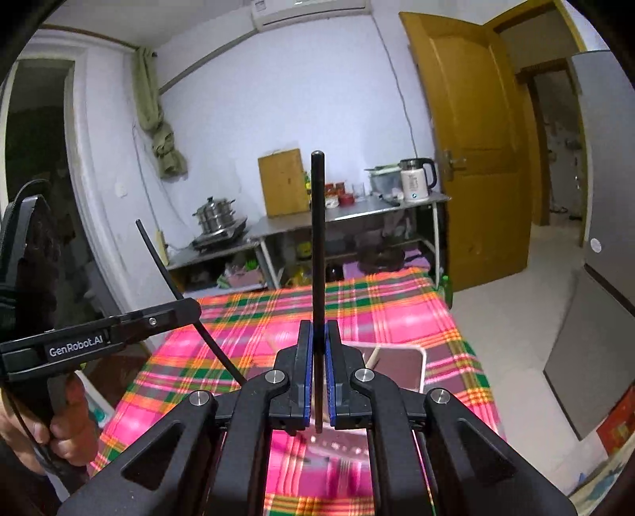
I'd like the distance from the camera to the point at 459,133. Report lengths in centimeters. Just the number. 110.8
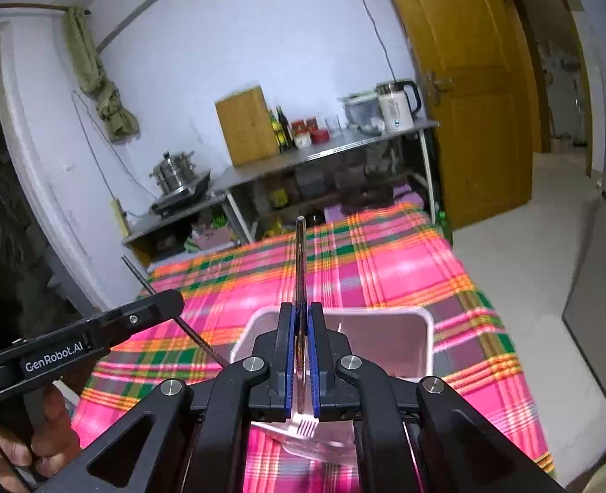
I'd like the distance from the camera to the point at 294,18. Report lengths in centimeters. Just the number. 114.3
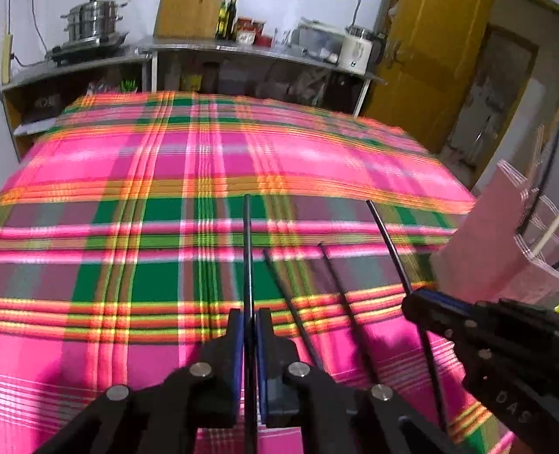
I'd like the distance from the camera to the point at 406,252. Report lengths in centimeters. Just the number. 26.8
